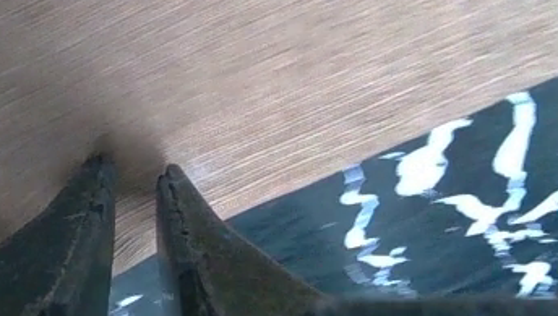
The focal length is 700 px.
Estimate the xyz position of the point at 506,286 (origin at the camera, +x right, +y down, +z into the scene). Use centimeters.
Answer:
(8.1, 4.6, 28.2)

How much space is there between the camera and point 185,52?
12.8 centimetres

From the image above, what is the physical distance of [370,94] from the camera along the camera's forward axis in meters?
0.159

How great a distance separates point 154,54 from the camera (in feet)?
0.412

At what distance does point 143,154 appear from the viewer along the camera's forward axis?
0.475 ft

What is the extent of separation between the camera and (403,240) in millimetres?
223

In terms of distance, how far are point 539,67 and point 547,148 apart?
0.043 m

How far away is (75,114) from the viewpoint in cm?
12.8

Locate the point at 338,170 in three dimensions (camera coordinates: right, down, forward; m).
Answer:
(0.013, 0.003, 0.177)

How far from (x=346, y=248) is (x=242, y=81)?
8.9 cm

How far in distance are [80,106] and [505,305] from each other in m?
0.104

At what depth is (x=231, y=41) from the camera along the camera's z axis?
0.429 ft

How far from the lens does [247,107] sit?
0.146 metres

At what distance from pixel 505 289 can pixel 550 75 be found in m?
0.126

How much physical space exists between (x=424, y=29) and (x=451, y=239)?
0.102 meters

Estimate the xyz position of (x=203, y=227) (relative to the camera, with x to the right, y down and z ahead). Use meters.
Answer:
(-0.011, 0.010, 0.103)

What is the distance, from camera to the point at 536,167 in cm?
21.8
